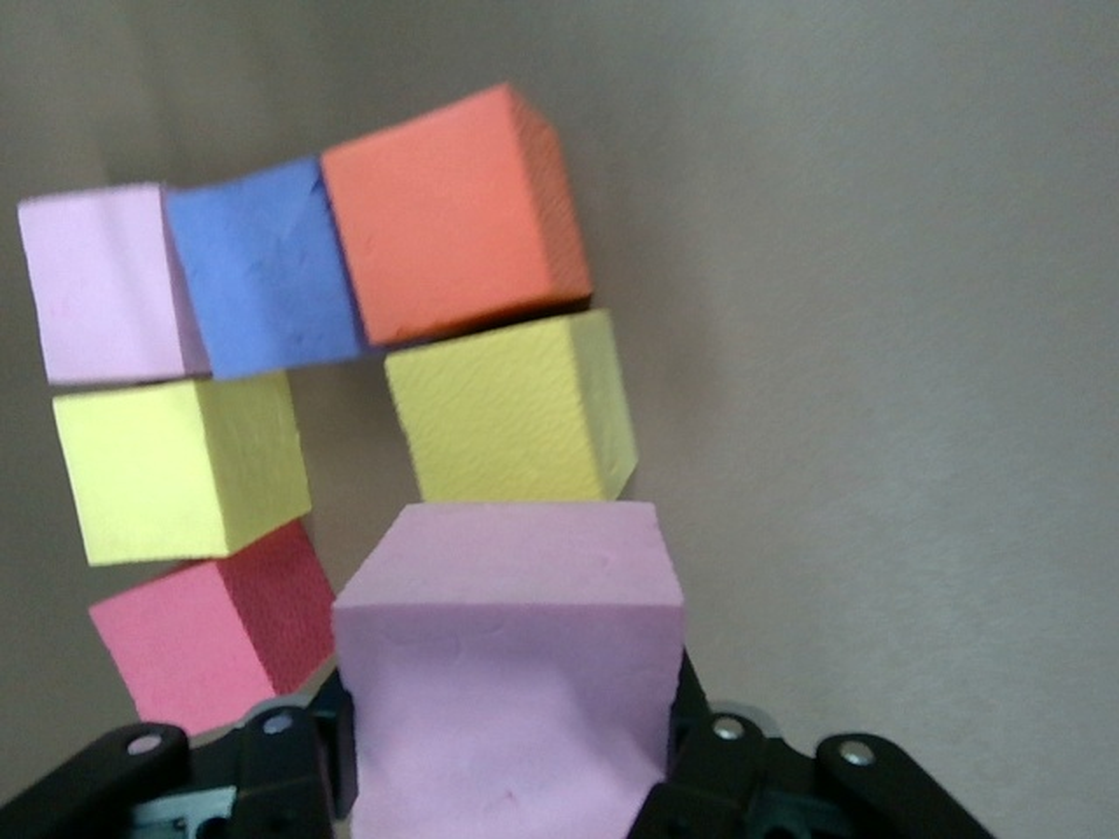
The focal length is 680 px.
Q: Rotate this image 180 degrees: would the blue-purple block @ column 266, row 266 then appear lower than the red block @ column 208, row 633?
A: yes
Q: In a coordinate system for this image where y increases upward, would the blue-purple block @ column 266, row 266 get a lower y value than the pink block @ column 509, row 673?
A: no
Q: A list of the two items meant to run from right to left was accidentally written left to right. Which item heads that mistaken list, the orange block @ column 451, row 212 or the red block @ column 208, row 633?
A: the red block
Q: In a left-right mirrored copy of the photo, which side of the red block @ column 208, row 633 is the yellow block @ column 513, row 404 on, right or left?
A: left
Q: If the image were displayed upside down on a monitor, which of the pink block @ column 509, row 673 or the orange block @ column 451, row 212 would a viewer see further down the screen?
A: the orange block
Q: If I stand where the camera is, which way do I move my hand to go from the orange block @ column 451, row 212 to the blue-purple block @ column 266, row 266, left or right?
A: left
